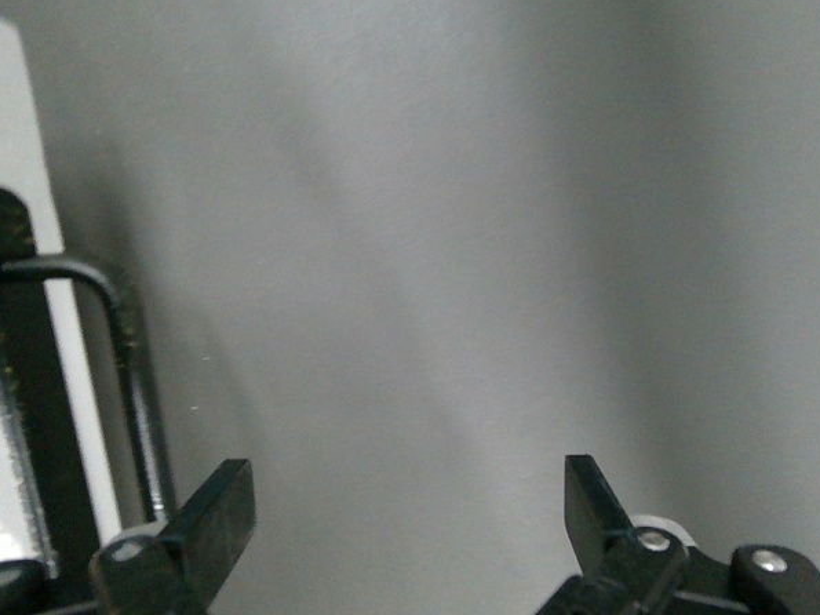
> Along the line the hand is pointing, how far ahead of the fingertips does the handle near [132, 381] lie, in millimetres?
13 millimetres.
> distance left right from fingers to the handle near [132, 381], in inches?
Left by 3.7 inches.
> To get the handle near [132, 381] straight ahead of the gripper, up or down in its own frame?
Up.
